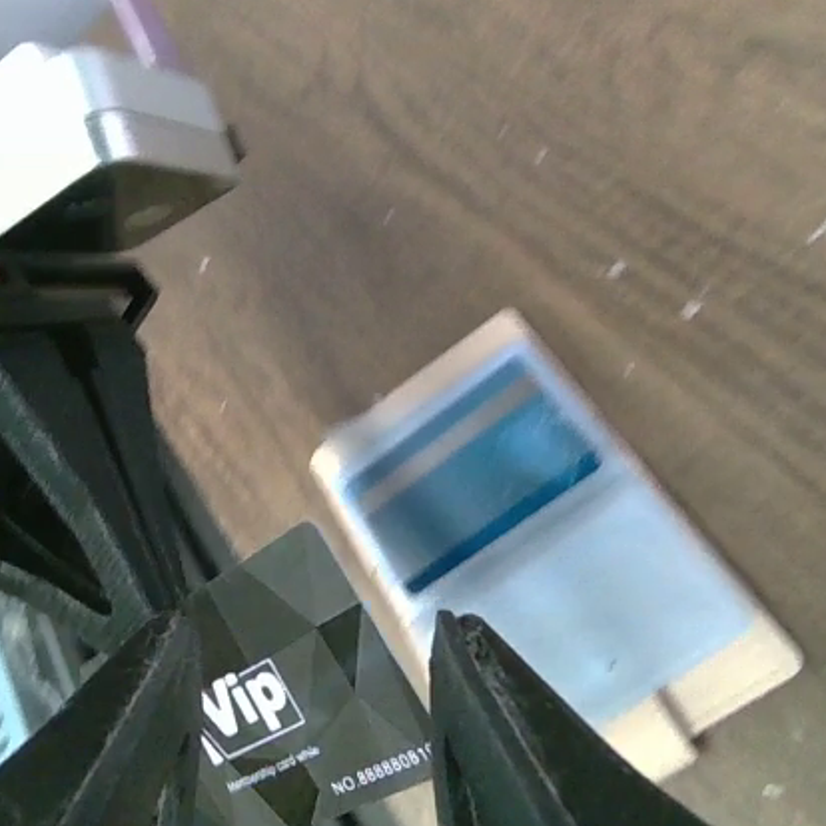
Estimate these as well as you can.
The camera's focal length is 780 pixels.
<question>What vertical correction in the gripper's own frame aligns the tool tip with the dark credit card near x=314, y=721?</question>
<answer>Go 6.0cm down.</answer>
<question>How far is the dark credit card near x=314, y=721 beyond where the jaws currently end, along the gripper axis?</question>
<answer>Estimated 4.3cm.</answer>
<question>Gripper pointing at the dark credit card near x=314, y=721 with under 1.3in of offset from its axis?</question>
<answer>no</answer>
